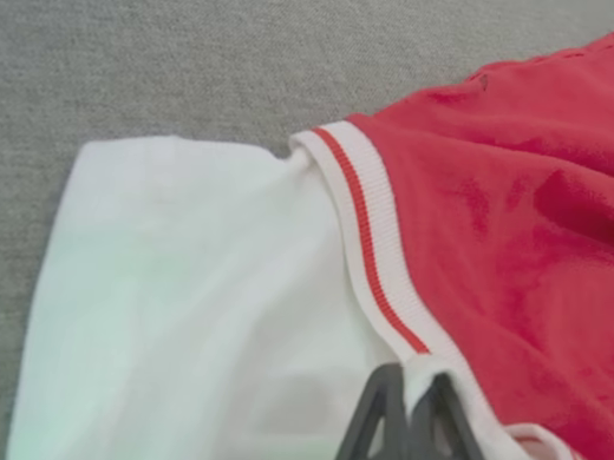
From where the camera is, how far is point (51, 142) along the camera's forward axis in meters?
0.132

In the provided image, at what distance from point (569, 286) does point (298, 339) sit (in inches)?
3.55

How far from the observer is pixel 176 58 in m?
0.160

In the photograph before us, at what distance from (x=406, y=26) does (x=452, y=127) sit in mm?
53

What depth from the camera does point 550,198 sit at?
17.1cm

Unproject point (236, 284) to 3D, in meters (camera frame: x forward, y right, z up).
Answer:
(0.120, -0.014, -0.011)

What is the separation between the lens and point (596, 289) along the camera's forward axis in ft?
0.540

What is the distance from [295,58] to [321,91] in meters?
0.013

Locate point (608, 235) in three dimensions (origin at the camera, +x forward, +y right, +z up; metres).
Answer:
(0.178, 0.098, -0.001)

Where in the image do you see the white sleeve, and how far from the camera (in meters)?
(172, 348), 0.110 meters

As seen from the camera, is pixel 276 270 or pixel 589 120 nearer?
pixel 276 270

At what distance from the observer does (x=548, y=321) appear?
0.151 metres

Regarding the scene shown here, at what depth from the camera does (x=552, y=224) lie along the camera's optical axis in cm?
17.1

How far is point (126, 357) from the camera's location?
10.5cm

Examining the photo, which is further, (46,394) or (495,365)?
(495,365)

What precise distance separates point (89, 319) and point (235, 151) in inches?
2.03

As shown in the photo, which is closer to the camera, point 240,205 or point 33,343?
point 33,343

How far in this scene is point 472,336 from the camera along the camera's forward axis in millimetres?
135
